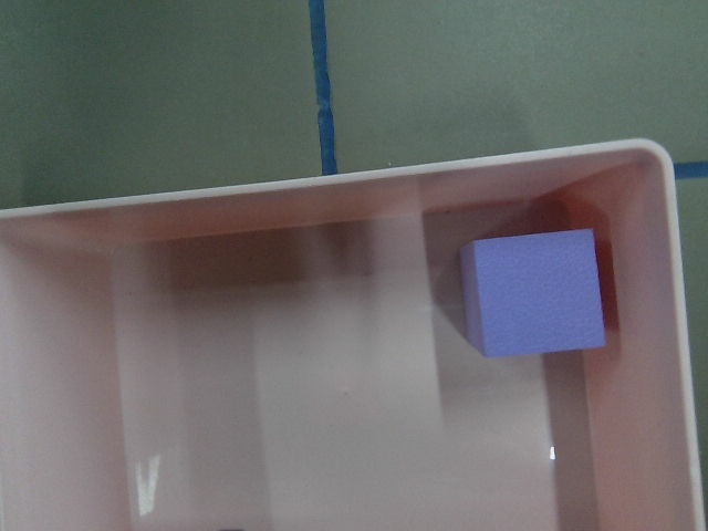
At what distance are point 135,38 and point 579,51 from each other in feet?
0.967

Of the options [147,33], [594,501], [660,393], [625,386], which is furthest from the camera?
[147,33]

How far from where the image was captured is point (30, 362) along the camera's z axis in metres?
0.273

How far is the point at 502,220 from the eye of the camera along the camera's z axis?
0.325 metres

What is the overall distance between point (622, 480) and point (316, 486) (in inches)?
7.19

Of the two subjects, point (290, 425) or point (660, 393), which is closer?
point (660, 393)

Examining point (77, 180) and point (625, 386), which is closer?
point (625, 386)

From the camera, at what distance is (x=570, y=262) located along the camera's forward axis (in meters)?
0.264

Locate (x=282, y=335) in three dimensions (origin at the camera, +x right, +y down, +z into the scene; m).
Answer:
(-0.047, 0.047, 0.334)

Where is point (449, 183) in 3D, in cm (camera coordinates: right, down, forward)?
(4.7, -4.0, 25.4)

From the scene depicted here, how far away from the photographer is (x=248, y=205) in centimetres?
26.0

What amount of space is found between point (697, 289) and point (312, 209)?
0.244 meters

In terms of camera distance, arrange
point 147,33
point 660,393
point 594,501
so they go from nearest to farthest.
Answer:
point 660,393, point 594,501, point 147,33

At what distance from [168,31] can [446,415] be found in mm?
315

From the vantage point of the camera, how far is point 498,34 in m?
0.330

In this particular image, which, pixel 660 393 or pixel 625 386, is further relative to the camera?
pixel 625 386

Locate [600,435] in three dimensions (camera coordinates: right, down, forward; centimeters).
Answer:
(15.0, 10.5, 31.2)

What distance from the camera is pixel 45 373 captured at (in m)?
0.283

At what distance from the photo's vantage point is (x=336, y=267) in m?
0.332

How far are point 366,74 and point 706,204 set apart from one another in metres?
0.230

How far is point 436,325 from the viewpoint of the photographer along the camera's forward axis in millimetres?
327

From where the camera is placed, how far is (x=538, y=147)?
0.327 meters

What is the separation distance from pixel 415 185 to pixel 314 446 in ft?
0.607
